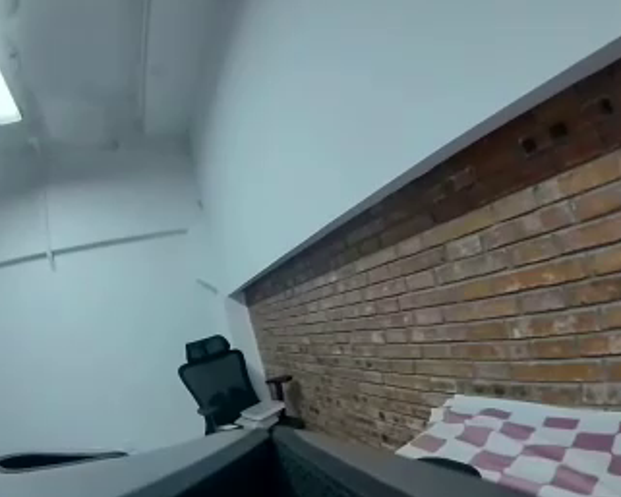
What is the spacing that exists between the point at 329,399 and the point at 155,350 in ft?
5.093

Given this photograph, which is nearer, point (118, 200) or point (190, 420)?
point (190, 420)

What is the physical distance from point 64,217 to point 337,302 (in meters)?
2.483

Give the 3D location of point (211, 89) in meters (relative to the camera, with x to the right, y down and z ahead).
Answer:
(-0.680, -1.156, 1.936)

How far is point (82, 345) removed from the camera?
6.181 ft

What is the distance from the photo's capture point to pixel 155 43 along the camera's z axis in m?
1.685

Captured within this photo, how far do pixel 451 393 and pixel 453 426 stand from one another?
0.667 feet

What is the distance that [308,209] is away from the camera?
1.165 meters

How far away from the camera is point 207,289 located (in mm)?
2492

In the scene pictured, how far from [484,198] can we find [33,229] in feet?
10.204

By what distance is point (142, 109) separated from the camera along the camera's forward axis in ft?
7.332

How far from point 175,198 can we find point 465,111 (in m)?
2.579

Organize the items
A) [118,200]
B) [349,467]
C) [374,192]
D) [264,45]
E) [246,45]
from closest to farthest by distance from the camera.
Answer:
[349,467], [374,192], [264,45], [246,45], [118,200]

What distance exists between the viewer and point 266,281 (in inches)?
80.02

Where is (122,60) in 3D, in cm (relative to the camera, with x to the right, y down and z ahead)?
(-136.1, -147.0, 179.9)

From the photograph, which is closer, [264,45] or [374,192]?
[374,192]

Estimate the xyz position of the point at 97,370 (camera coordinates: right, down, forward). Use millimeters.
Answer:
(-1727, 957, 1880)

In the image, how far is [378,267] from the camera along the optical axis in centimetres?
108.0

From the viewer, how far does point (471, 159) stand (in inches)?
28.56

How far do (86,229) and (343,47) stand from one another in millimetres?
2483

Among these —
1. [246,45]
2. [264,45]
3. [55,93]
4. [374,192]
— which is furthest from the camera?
[55,93]

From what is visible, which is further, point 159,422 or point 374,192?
point 159,422

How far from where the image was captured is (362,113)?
0.840 m
